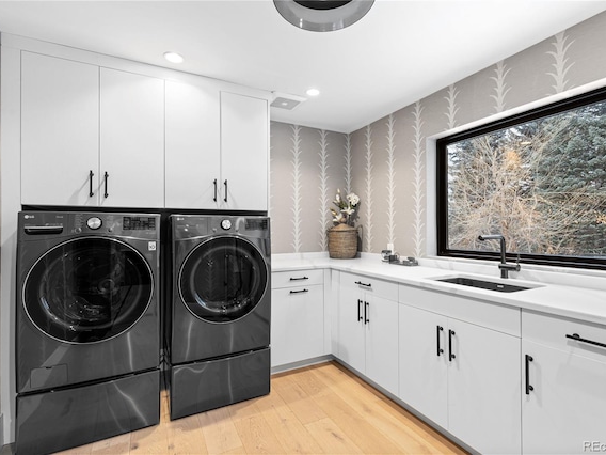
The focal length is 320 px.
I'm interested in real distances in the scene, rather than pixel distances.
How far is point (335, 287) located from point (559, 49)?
84.6 inches

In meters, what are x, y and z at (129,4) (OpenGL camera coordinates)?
(-0.86, 1.11, -1.64)

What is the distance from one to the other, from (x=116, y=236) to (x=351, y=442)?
175cm

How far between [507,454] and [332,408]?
3.34 feet

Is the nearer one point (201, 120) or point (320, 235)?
point (201, 120)

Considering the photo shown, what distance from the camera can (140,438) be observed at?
1871 millimetres

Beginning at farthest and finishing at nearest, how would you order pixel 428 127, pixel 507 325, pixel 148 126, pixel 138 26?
1. pixel 428 127
2. pixel 148 126
3. pixel 138 26
4. pixel 507 325

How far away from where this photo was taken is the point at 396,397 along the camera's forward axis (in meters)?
2.14

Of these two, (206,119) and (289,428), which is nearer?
(289,428)

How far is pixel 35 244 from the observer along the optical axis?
1700mm

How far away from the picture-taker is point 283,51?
2.05 metres

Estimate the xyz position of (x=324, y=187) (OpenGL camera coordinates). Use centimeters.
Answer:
(25, 44, -357)

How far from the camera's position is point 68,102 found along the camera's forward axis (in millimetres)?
1987

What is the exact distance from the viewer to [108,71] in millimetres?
2089

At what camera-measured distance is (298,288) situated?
2666 millimetres

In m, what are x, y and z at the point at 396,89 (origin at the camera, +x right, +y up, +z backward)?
(0.75, 1.11, -2.57)

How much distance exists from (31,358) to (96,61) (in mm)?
1755

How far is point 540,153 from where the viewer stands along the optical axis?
2046mm

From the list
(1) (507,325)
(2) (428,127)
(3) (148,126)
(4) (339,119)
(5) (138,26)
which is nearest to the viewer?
(1) (507,325)

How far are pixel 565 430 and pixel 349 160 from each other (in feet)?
9.73

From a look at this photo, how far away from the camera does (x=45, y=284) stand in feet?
5.67

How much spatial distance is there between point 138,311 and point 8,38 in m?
1.69

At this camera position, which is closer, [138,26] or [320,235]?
[138,26]
